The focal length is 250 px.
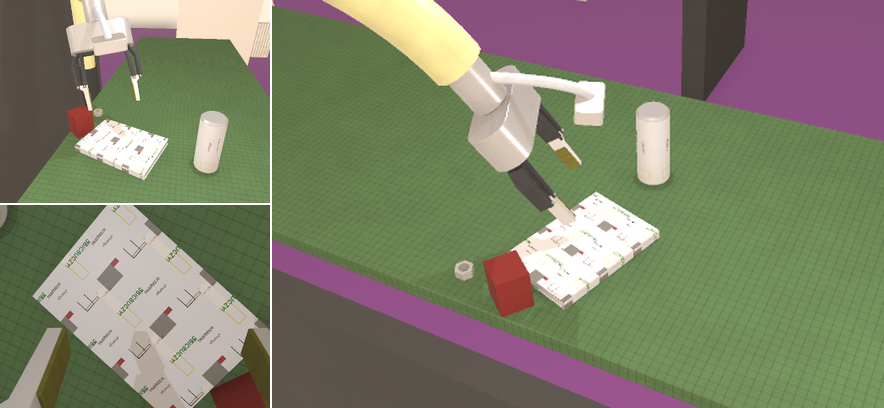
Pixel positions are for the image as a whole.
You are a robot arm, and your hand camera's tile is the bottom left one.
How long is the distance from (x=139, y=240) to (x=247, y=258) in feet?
0.357

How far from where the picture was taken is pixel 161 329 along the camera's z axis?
0.806 ft

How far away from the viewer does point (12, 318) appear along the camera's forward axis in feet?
0.914

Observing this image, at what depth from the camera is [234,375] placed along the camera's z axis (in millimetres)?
258

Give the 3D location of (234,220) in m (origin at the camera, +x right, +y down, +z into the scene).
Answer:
(0.098, -0.084, 0.244)

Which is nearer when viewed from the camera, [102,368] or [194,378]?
[194,378]

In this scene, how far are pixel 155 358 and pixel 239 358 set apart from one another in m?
0.081

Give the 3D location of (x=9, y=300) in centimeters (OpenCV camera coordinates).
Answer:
(-14.0, -0.7, 27.7)

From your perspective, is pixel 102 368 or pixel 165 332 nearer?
pixel 165 332

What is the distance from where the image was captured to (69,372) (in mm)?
277

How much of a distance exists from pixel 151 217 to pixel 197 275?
76mm

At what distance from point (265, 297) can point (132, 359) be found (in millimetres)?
148

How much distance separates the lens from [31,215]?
265 millimetres

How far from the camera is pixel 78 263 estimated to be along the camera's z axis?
0.248 metres

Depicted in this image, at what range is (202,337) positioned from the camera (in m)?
0.242

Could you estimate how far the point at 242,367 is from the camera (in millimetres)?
257

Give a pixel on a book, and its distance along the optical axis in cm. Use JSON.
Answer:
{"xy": [147, 309], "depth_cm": 24.5}
